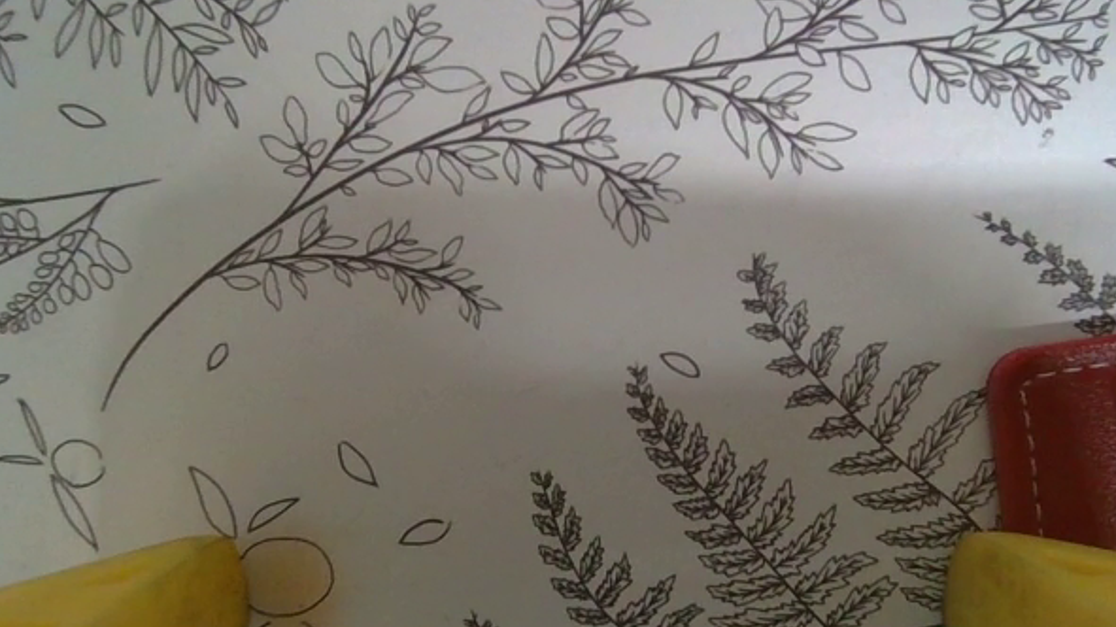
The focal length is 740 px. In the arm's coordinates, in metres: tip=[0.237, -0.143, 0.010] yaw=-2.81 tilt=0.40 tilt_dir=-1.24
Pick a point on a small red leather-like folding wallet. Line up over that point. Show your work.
Small red leather-like folding wallet: at (1090, 416)
Going straight down, the gripper lands at: (609, 563)
Offset right in the image ~ 0.056 m
Offset up in the image ~ 0.020 m
Image right, in the arm's axes = (cos(yaw), sin(yaw)) = (cos(-2.81), sin(-2.81)) = (-0.946, -0.326)
Image up, in the arm's axes = (-sin(yaw), cos(yaw)) = (0.326, -0.946)
Move = offset right * image right + offset up * image up = 0.056 * (-0.946, -0.326) + 0.020 * (0.326, -0.946) = (-0.046, -0.037) m
Target = tip + move = (0.237, -0.143) + (-0.046, -0.037) = (0.191, -0.180) m
Distance to move = sqrt((-0.046)**2 + (-0.037)**2) = 0.059 m
Lined up before the move (within 0.02 m)? 0.059 >= 0.02, so no
